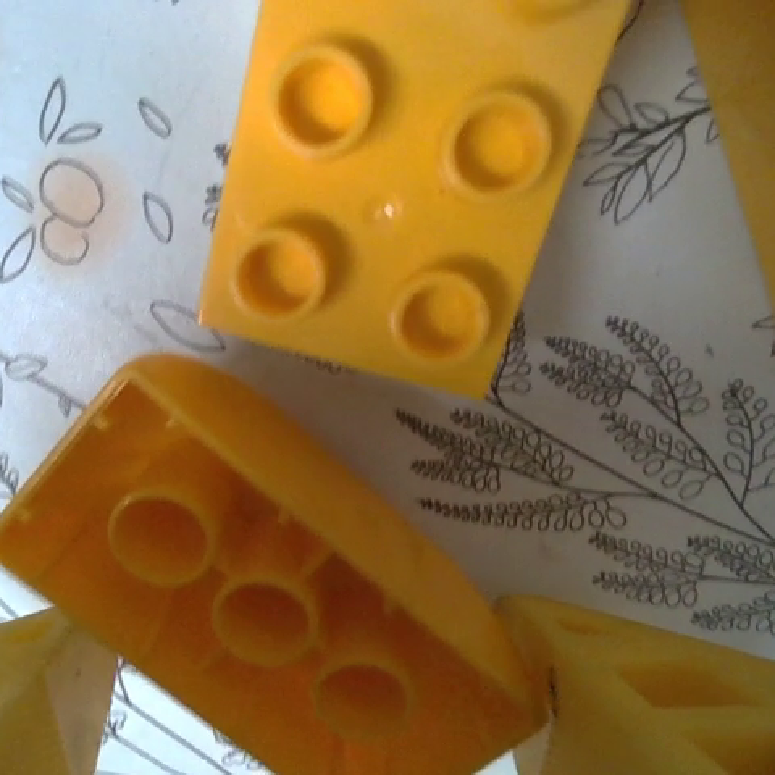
**Question:** To bring the upturned orange brick at 260,599 horizontally closer to the studded orange brick at 412,180, is moving it leftward in the image the wrong way?
**Answer:** Yes

**Question:** If someone at the camera is told to take the rightmost of the two, which do they pick, the upturned orange brick at 260,599 or the studded orange brick at 412,180?
**Answer:** The studded orange brick

